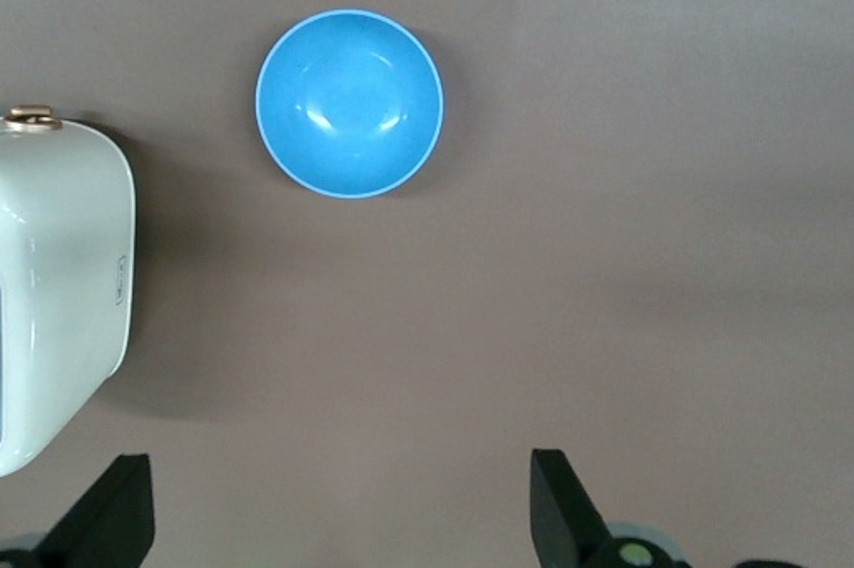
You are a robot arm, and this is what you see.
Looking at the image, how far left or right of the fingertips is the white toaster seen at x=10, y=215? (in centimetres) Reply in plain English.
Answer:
The TCP must translate sideways to align with the white toaster seen at x=10, y=215, by 21.3 cm left.
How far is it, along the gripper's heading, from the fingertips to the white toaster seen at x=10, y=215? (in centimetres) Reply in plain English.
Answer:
The forward offset of the white toaster seen at x=10, y=215 from the gripper's fingertips along the gripper's pointing direction is 21.8 cm.
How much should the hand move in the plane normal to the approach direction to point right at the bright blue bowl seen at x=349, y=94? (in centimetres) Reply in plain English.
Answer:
To center the bright blue bowl seen at x=349, y=94 on the tool axis, the gripper moves 1.8 cm left and 13.1 cm up.
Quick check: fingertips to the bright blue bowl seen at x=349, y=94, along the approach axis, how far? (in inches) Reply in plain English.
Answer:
Only counting the approach direction, the bright blue bowl seen at x=349, y=94 is forward of the fingertip plane by 13.5 in.
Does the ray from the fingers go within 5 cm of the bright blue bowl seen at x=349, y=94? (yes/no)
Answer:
no
